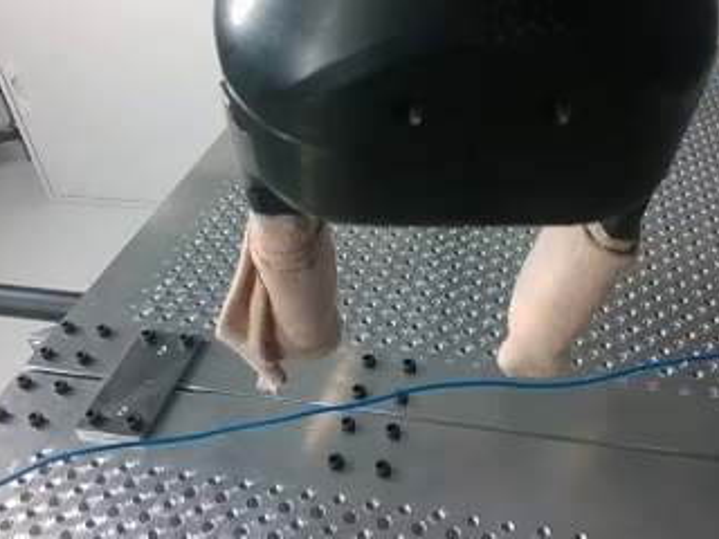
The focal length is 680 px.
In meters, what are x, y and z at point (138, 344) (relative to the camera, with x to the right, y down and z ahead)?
(-0.167, 0.057, 0.522)

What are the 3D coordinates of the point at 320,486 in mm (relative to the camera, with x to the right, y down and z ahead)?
(-24, 132, 414)

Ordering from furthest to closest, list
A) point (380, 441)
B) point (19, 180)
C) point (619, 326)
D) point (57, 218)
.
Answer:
point (19, 180) > point (57, 218) > point (619, 326) > point (380, 441)

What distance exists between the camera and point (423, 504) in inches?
15.70

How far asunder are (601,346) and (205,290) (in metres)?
0.319

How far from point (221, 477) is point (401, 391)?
0.422 ft

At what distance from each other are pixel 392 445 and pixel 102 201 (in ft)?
5.776

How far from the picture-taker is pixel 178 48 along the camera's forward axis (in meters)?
1.630

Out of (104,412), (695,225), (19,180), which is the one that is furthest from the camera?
(19,180)

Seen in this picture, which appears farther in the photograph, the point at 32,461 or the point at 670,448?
the point at 32,461

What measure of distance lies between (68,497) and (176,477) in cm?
6.5

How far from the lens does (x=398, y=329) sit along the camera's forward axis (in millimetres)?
521

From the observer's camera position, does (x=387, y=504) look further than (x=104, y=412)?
No

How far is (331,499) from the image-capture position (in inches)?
15.98

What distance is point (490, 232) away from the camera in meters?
0.614

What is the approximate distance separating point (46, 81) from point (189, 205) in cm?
132.0

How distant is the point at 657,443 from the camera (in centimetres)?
41.9

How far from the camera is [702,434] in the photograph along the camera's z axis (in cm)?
42.1

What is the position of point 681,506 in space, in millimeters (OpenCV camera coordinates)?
(186, 137, 383)

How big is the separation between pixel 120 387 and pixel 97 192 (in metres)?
1.620

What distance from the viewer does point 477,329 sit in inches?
20.25

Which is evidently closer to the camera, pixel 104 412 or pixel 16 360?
pixel 104 412

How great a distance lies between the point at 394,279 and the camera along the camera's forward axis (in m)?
0.571
